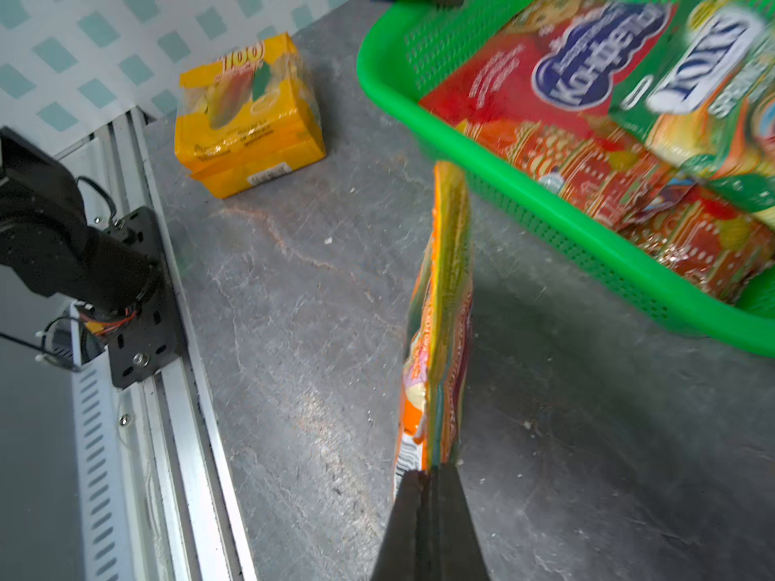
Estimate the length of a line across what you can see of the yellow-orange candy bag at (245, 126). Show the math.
Actual size ≈ 14.8 cm
Endpoints: (220, 59), (266, 180)
Size in the image = √((266 − 220)² + (180 − 59)²) = 129 px
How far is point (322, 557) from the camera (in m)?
0.240
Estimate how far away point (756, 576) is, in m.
0.194
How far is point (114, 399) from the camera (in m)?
0.319
